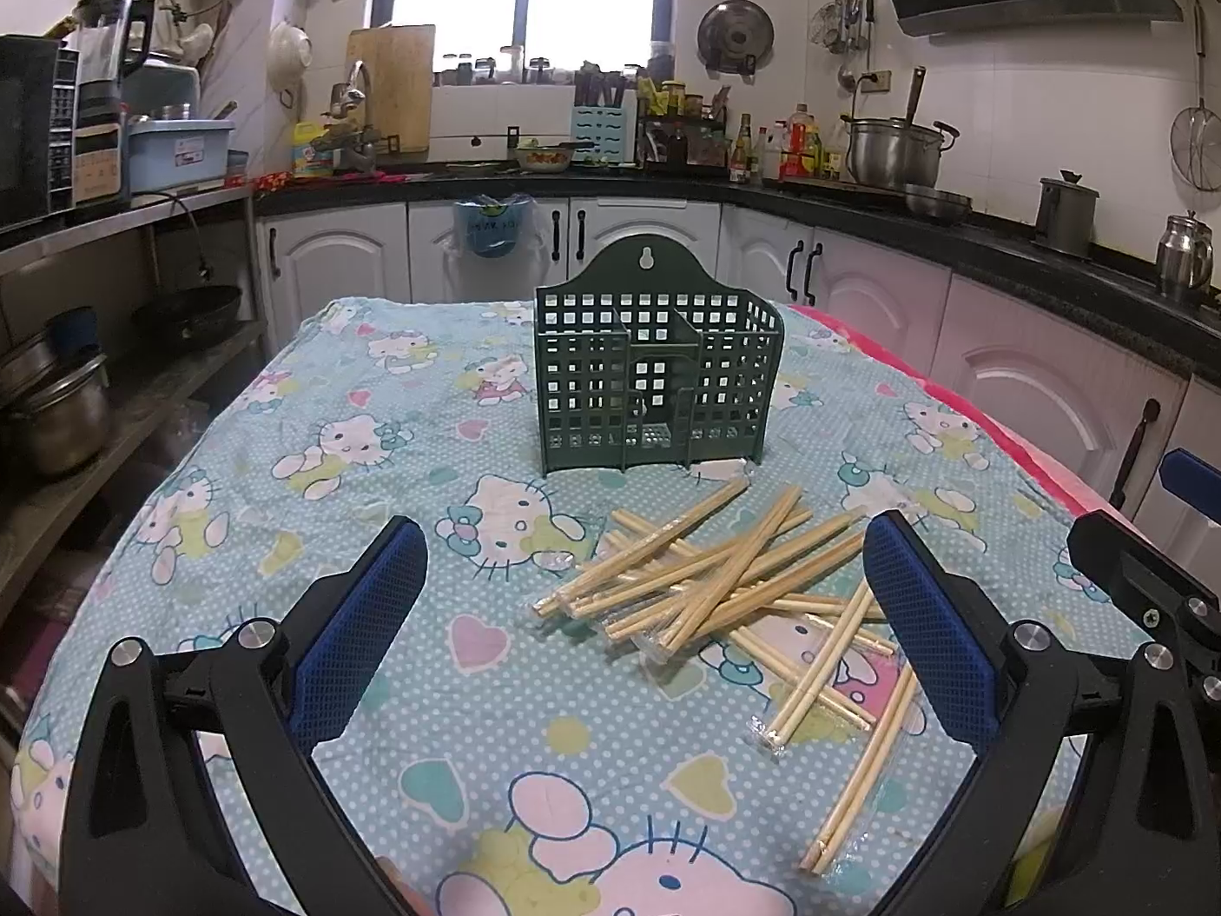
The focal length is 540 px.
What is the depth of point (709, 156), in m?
1.74
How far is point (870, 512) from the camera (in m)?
0.35
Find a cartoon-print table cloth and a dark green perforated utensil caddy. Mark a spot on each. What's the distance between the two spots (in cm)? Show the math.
Cartoon-print table cloth: pixel (553, 788), depth ≈ 16.4 cm
Dark green perforated utensil caddy: pixel (655, 361), depth ≈ 37.5 cm
Gap in the image plane ≈ 18.0 cm
Depth gap = 37.5 - 16.4 = 21.1 cm
Distance = √(gap in the image plane² + depth gap²) = √(18.0² + 21.1²) = 27.7 cm
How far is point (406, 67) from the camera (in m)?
1.47
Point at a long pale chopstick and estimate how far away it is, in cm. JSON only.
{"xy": [887, 733], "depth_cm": 18.1}
